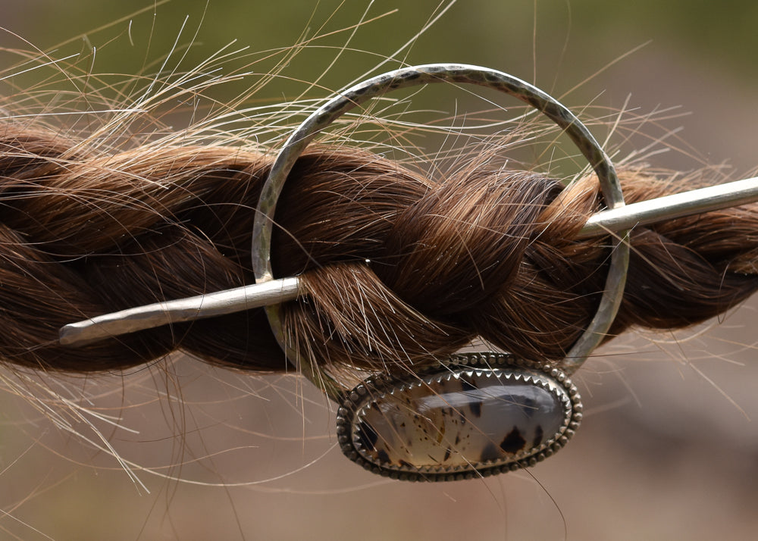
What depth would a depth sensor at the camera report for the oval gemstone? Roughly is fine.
5 inches

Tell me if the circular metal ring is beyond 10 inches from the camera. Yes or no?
no

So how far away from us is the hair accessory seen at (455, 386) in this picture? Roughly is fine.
5 inches

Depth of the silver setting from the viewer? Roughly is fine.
5 inches

